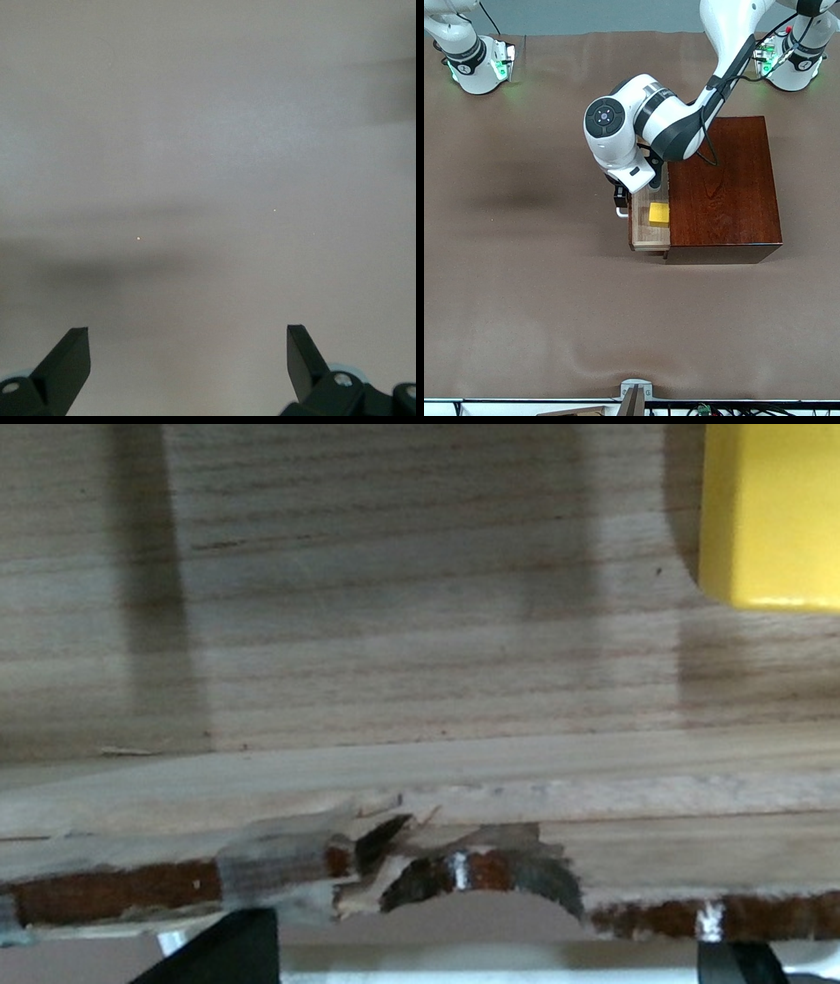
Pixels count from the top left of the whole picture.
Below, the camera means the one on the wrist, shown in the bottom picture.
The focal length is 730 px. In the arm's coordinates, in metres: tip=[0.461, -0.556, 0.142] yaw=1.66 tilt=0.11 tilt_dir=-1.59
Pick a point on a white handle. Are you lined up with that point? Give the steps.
White handle: at (543, 982)
Where the gripper would land: (503, 869)
Offset right in the picture: about 0.011 m
Offset up in the picture: about -0.024 m
Picture right, in the arm's axes = (cos(yaw), sin(yaw)) = (cos(1.66), sin(1.66)) = (-0.089, 0.996)
Picture up, in the arm's axes = (-sin(yaw), cos(yaw)) = (-0.996, -0.089)
Move = offset right * picture right + offset up * picture up = 0.011 * (-0.089, 0.996) + (-0.024) * (-0.996, -0.089) = (0.023, 0.013) m
Goal = tip + move = (0.461, -0.556) + (0.023, 0.013) = (0.484, -0.543) m
Length of the move = sqrt(0.023^2 + 0.013^2) = 0.026 m
Lined up (within 0.02 m)? 0.026 >= 0.02, so no
